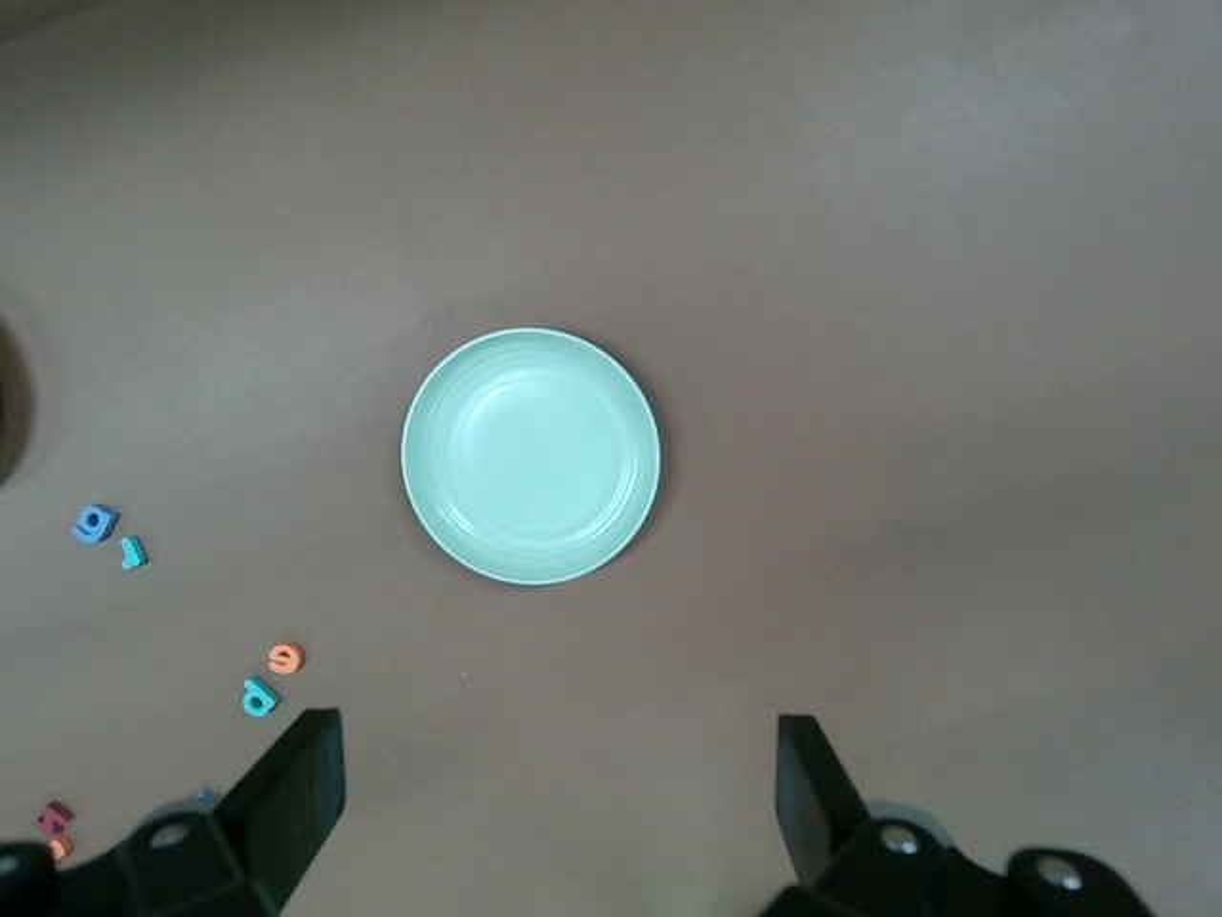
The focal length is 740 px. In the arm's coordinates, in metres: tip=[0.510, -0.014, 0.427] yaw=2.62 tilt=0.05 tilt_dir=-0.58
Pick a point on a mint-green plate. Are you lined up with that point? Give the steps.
Mint-green plate: pixel (531, 449)
Going straight down, the gripper lands at: (623, 476)
Offset right in the picture ≈ -0.072 m
Offset up in the picture ≈ 0.022 m
Picture right, in the arm's axes = (cos(yaw), sin(yaw)) = (cos(2.62), sin(2.62)) = (-0.867, 0.498)
Picture up, in the arm's axes = (-sin(yaw), cos(yaw)) = (-0.498, -0.867)
Move = offset right × picture right + offset up × picture up = -0.072 × (-0.867, 0.498) + 0.022 × (-0.498, -0.867) = (0.051, -0.055) m
New position = tip + move = (0.510, -0.014) + (0.051, -0.055) = (0.561, -0.069) m
Distance to move = √(0.051² + (-0.055)²) = 0.075 m
Lined up (within 0.02 m)? 0.075 ≥ 0.02, so no
